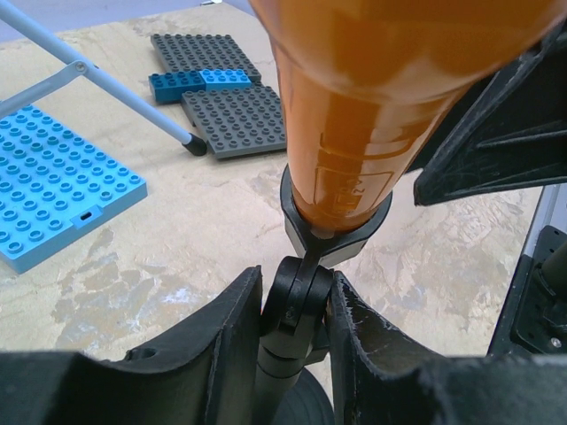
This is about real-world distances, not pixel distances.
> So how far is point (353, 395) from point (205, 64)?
56.7 cm
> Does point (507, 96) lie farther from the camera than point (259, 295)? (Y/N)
Y
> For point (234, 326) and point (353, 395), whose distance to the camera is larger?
point (234, 326)
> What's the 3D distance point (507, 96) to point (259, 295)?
13.6 cm
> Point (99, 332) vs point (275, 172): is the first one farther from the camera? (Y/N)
N
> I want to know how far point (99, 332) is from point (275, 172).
24.8 cm
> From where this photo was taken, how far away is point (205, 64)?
55.8 cm
